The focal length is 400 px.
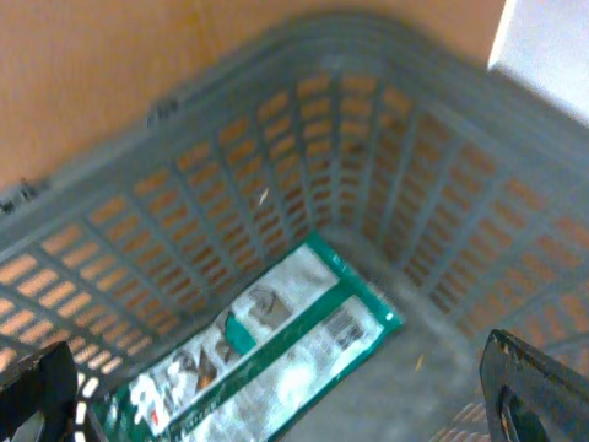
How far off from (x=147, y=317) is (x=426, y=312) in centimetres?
27.7

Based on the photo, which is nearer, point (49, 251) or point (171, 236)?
point (49, 251)

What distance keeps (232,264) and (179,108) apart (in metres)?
0.191

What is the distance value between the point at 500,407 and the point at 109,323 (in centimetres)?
33.8

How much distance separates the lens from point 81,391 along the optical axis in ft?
1.250

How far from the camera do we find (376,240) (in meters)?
0.437

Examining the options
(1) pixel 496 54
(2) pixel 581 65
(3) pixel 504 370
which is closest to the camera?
(3) pixel 504 370

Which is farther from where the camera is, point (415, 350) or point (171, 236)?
point (415, 350)

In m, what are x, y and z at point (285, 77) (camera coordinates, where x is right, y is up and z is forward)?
(-0.007, 0.100, 0.278)

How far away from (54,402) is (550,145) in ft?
0.776

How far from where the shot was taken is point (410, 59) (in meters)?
0.247

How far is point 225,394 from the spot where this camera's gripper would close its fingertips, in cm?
33.3

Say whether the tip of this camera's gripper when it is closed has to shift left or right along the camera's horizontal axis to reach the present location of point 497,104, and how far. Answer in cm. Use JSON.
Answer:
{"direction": "right", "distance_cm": 11.6}

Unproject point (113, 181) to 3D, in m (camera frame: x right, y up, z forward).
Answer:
(-0.120, 0.026, 0.256)

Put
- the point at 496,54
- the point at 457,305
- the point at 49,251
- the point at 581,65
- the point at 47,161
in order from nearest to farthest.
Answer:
the point at 49,251 < the point at 47,161 < the point at 457,305 < the point at 581,65 < the point at 496,54

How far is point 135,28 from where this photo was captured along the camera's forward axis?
269 millimetres

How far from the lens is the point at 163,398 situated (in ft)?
1.296

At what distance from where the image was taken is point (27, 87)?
253mm

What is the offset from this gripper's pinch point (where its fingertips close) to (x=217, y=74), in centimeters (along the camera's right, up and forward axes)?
(-4.3, 13.0, 16.2)

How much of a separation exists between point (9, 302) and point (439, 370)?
1.214 feet

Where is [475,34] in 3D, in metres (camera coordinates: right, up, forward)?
(0.241, 0.248, 0.544)

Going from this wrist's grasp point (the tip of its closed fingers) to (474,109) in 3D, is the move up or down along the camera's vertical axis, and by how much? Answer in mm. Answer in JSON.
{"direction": "up", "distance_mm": 97}

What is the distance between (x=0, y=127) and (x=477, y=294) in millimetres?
384

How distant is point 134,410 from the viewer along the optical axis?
39.2 cm

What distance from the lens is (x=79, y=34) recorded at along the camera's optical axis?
0.827 ft

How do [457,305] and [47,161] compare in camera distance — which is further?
[457,305]

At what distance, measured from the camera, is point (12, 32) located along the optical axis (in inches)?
9.11
